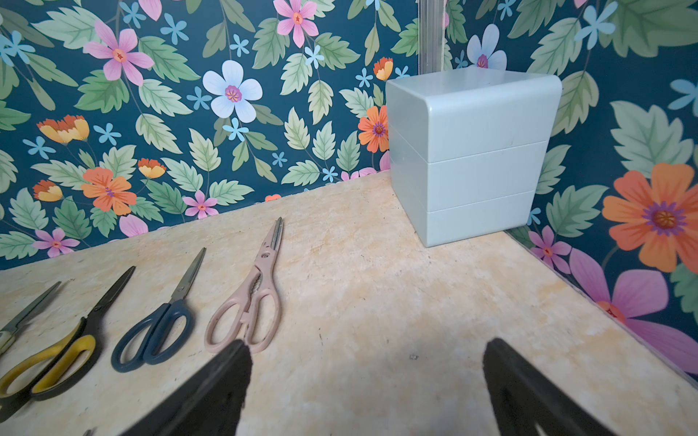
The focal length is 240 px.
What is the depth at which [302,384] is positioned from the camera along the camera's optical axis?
20.3 cm

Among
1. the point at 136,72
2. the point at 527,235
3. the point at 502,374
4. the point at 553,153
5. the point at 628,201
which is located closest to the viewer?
the point at 502,374

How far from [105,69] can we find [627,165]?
633mm

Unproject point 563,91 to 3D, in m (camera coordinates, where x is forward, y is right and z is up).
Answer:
(0.252, 0.218, 0.120)

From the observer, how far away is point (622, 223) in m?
0.226

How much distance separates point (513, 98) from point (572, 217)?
0.459ft

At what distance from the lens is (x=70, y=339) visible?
26.5 cm

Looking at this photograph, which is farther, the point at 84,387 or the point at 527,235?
the point at 527,235

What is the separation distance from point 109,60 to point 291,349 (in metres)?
0.451

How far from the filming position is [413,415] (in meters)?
0.177

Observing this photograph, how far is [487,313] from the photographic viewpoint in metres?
0.231

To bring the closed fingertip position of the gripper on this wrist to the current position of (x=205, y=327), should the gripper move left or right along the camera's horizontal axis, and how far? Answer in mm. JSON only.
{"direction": "left", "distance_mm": 159}

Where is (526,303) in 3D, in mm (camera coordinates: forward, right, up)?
(235, 167, -79)

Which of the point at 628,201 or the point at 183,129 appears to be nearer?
the point at 628,201

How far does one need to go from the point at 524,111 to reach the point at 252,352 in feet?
1.131

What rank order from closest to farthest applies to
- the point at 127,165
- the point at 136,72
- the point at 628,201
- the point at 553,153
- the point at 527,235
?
the point at 628,201 → the point at 553,153 → the point at 527,235 → the point at 136,72 → the point at 127,165

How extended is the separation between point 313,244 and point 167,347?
18.8cm

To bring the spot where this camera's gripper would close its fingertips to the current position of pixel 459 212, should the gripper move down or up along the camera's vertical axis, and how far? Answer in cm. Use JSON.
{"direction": "up", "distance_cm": 5.4}

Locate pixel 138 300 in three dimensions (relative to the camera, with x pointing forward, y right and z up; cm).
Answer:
(31.0, -27.3, -10.1)

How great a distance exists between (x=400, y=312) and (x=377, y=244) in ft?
0.334

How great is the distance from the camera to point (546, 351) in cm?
19.8

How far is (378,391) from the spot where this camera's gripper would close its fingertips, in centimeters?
12.6

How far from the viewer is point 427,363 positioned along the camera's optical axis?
0.203m

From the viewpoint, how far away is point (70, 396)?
0.223 metres

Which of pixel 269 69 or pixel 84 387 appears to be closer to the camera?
pixel 84 387

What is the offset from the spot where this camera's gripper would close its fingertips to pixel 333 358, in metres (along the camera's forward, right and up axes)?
(0.122, -0.018, -0.068)

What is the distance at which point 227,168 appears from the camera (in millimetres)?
440
